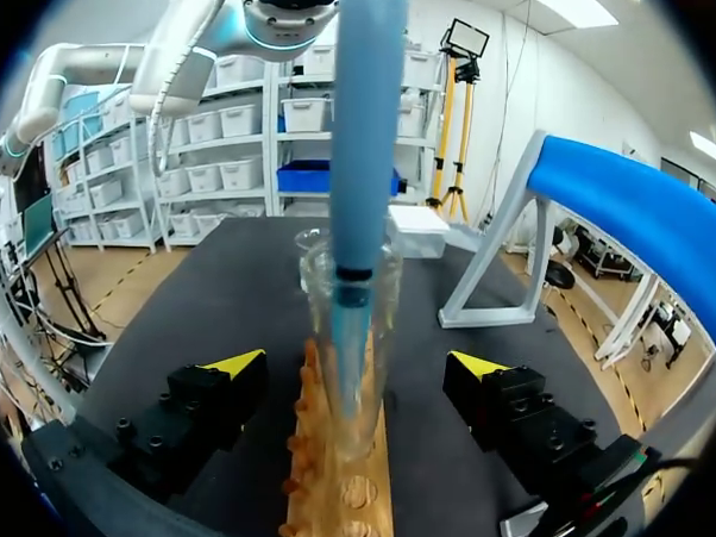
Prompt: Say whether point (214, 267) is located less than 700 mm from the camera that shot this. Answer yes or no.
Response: Yes

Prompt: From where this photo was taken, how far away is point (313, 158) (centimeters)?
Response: 209.5 cm

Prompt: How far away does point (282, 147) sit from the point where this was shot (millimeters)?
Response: 1782 mm

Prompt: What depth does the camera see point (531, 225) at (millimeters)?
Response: 2362 mm

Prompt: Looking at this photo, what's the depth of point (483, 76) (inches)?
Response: 63.5 in

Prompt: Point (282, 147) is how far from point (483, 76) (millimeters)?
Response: 1965 mm

